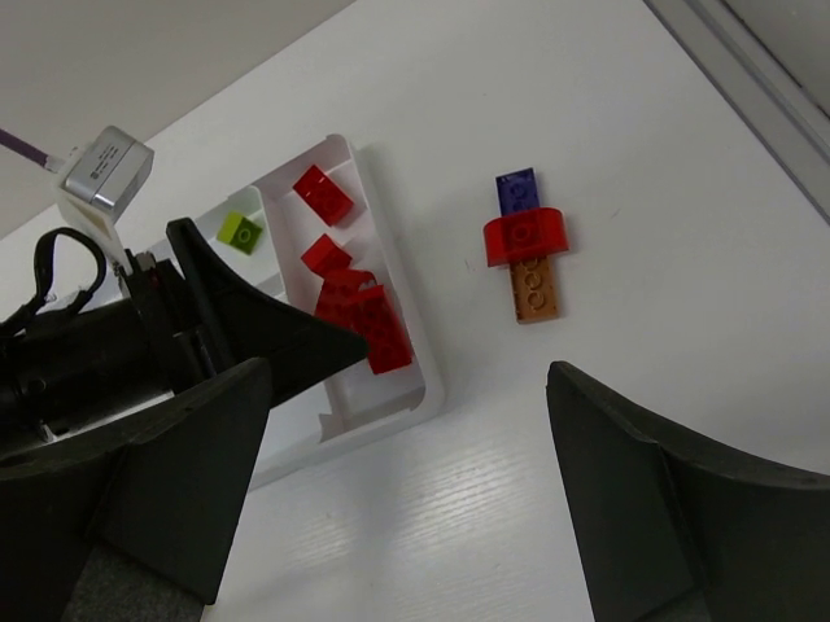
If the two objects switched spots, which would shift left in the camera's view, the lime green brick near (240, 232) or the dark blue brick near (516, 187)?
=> the dark blue brick
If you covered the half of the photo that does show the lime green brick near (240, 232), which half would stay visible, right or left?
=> right
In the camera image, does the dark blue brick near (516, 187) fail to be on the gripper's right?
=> no
